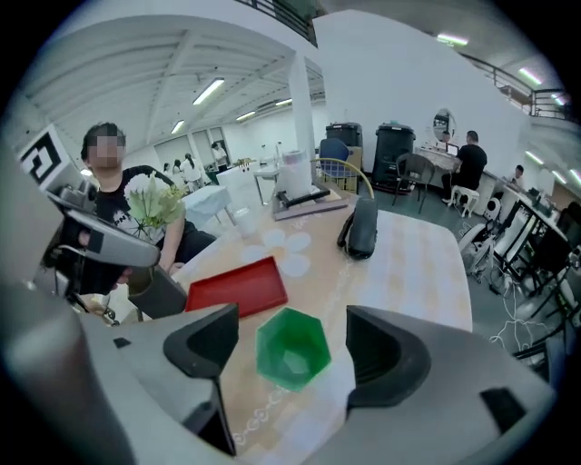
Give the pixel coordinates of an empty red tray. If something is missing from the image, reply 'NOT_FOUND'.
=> (238, 287)
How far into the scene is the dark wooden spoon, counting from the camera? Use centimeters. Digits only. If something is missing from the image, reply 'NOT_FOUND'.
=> NOT_FOUND
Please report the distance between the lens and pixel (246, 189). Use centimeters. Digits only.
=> 349
